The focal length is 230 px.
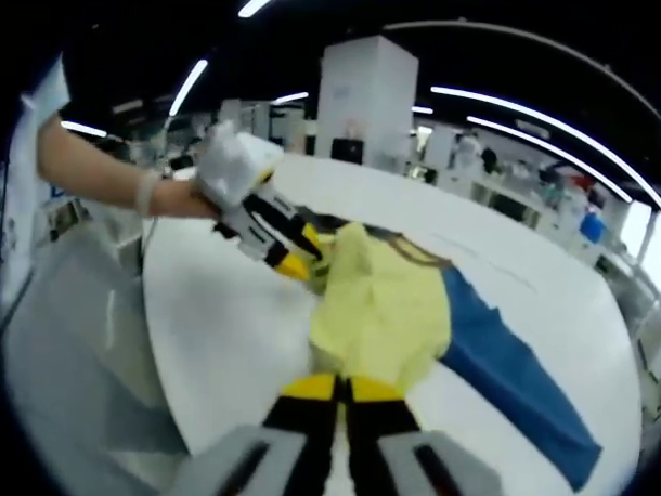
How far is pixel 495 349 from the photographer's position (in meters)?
0.211

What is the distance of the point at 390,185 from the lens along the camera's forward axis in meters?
0.926

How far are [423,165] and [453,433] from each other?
2664 mm

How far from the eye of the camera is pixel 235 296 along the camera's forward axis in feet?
0.914

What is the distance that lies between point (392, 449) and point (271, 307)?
24.1cm

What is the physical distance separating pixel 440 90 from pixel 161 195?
17.435ft

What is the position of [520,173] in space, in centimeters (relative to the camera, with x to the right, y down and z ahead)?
(468.4, -199.6, 396.7)

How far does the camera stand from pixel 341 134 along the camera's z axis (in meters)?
2.814

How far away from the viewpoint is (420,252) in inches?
15.90

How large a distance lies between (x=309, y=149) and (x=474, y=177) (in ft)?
7.999

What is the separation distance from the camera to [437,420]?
0.471ft

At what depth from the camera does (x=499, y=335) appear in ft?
0.757

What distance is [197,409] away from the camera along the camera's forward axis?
0.138 metres

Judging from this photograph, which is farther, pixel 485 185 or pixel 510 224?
pixel 485 185

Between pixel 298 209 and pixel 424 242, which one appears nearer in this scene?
pixel 424 242

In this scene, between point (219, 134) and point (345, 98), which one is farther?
point (345, 98)

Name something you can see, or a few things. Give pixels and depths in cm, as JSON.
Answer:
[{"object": "white table", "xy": [230, 324], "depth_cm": 23.6}]

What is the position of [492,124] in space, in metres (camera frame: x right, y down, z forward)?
(4.028, -3.281, 4.035)
